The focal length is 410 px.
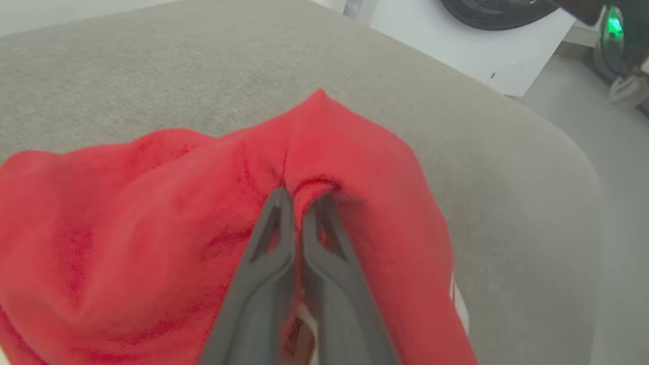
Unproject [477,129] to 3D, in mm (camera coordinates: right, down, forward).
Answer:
(155, -54, 414)

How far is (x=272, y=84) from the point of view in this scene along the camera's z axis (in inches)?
14.15

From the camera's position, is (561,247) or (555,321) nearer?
(555,321)

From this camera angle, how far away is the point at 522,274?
0.939ft

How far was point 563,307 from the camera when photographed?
0.276 m

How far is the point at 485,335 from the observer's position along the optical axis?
238 mm

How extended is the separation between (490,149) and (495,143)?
14 mm

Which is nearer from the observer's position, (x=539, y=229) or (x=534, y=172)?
(x=539, y=229)

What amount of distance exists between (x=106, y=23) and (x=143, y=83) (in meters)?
0.134

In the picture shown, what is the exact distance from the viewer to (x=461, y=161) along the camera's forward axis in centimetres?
36.3

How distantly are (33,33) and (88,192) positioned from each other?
0.271 metres

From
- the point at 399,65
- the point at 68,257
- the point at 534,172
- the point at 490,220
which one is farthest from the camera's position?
the point at 399,65

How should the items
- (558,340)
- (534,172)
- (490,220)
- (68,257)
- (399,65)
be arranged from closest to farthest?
(68,257)
(558,340)
(490,220)
(534,172)
(399,65)

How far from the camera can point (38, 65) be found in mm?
300

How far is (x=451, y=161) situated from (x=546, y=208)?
91 mm

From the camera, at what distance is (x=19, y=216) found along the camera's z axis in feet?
0.506

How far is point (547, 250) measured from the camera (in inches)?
12.36

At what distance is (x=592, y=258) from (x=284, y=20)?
0.417 meters

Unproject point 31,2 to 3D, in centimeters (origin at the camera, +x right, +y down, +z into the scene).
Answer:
(-34.8, -21.5, 45.4)

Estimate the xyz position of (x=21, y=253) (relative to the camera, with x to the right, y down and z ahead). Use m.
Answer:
(-0.111, 0.026, 0.143)

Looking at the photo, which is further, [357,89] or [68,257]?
[357,89]

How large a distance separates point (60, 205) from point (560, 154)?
44.7 centimetres

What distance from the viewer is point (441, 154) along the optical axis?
1.179 ft
